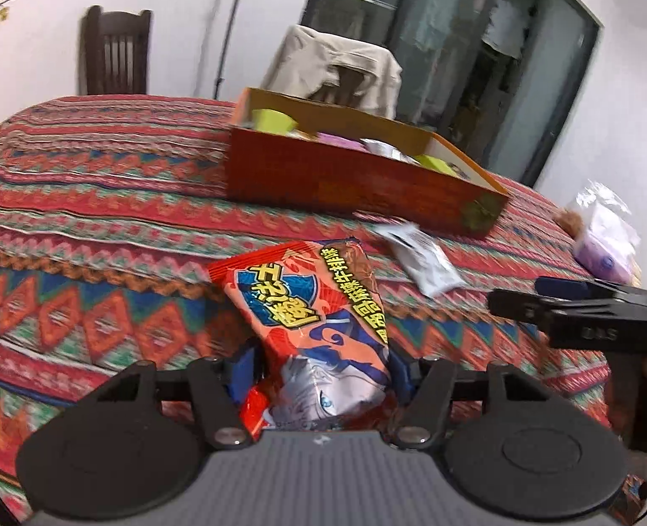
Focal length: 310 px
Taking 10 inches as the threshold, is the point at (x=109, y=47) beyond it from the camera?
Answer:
yes
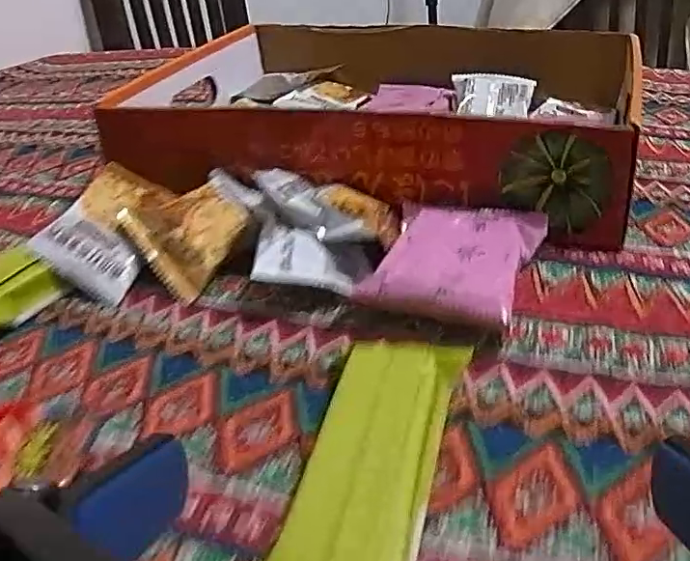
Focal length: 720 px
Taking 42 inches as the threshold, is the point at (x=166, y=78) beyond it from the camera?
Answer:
no
